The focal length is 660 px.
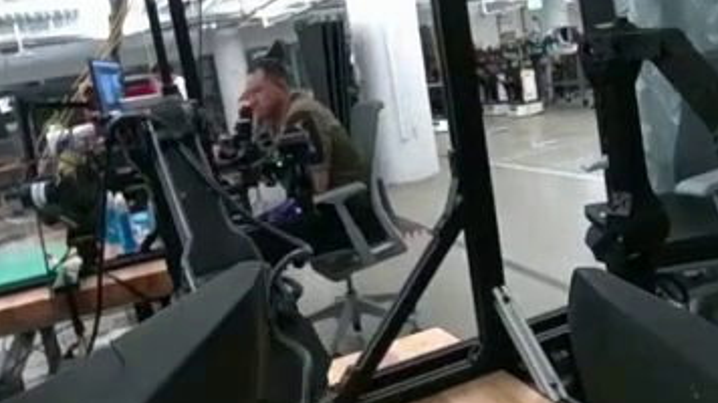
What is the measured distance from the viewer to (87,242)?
1.787m

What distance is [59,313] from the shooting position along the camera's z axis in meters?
1.624

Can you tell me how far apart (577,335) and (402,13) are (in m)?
5.228

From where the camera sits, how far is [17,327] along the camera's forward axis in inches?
62.31

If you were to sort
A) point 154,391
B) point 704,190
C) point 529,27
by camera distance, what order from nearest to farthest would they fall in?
point 154,391 < point 704,190 < point 529,27

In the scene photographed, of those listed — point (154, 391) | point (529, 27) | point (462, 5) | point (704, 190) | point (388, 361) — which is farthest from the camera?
point (529, 27)

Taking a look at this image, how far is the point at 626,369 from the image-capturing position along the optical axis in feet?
0.285

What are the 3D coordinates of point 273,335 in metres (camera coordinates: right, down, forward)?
(-0.058, 0.091, 0.448)

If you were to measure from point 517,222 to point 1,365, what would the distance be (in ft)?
10.031

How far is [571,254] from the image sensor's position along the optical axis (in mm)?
3480

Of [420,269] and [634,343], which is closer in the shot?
[634,343]

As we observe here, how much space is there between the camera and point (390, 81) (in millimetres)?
5221

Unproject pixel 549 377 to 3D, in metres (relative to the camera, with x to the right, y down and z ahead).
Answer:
(0.229, 0.211, 0.783)

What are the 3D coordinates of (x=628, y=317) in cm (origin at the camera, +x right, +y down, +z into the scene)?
(3.6, 1.5, 8.6)

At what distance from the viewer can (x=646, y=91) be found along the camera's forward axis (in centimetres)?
252.2

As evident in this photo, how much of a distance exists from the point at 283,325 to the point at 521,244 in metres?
3.495

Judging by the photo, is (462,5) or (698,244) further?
(698,244)

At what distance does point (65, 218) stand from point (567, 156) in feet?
13.139

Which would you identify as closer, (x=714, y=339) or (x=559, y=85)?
(x=714, y=339)

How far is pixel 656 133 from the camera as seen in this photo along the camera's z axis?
2.489 meters

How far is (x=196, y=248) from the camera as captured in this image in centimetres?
53.8

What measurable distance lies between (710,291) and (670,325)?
222.3 cm
